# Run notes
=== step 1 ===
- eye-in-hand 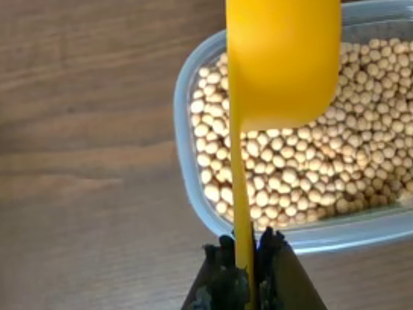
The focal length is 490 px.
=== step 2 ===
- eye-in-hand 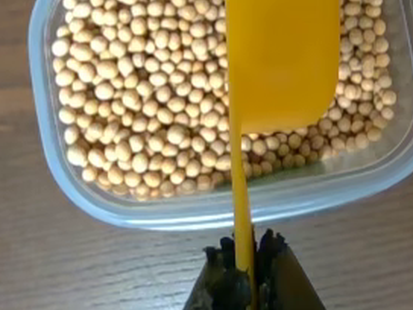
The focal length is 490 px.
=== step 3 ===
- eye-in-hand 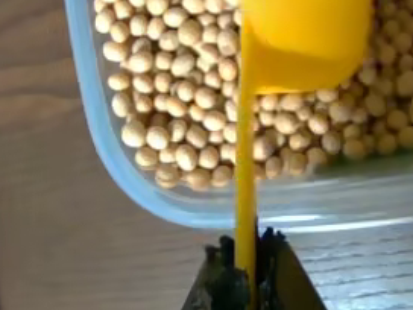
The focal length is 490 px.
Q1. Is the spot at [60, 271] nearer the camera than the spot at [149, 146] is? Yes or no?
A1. no

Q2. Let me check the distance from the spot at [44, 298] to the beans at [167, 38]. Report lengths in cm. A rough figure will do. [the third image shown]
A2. 19 centimeters

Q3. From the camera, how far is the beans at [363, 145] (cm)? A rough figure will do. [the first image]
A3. 27 centimeters

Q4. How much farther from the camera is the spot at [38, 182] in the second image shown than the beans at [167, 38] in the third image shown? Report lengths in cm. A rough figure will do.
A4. 13 centimeters

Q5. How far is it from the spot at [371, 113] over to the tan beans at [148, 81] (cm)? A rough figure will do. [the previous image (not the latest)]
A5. 10 centimeters

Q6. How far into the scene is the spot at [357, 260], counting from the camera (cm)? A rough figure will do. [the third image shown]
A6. 20 centimeters

